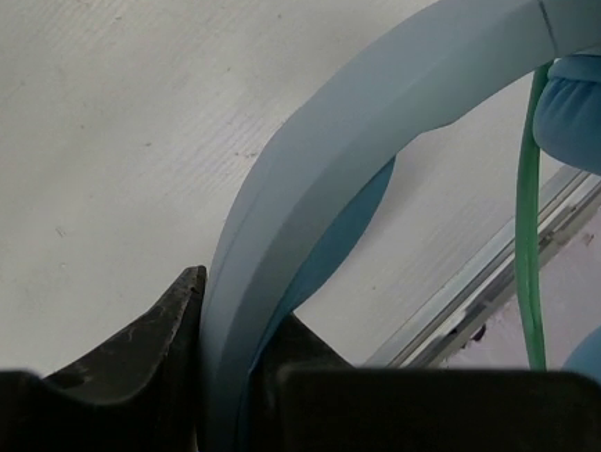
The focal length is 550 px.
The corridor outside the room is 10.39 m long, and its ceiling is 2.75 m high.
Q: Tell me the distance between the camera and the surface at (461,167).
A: 346 mm
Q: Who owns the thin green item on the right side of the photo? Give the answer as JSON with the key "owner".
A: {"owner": "cannot tell from the photo"}
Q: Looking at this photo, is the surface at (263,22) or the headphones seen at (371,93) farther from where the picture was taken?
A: the surface at (263,22)
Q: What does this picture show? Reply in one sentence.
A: A dark gripper is at the curved grey-blue band of what looks like a pair of headphones, with blue padded parts and a green cord, above a pale surface.
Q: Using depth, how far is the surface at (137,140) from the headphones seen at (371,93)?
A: 218 mm
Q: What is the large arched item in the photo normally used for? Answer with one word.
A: Listening
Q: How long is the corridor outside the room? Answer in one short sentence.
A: The corridor is 10.39 m long.
